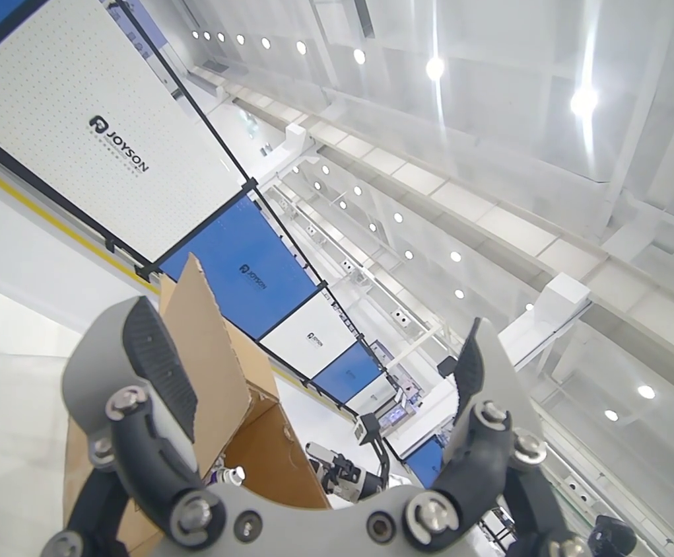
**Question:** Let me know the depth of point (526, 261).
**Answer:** about 258.5 inches

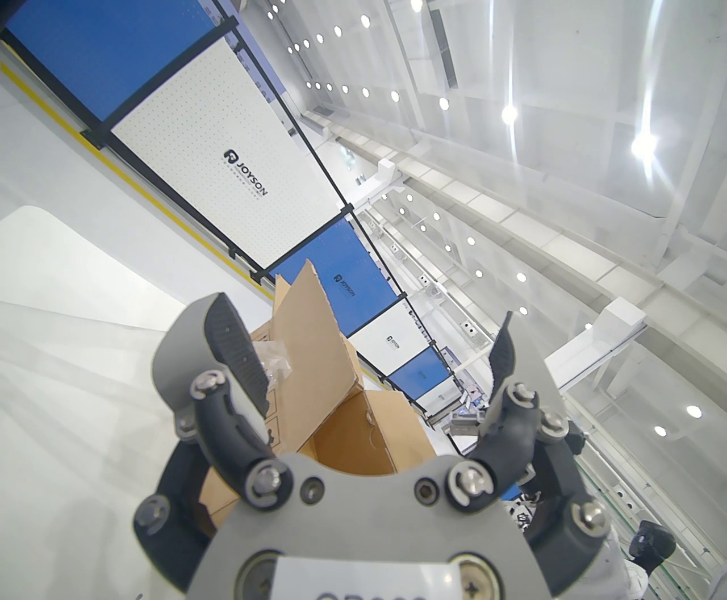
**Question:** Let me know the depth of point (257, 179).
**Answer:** about 83.9 inches

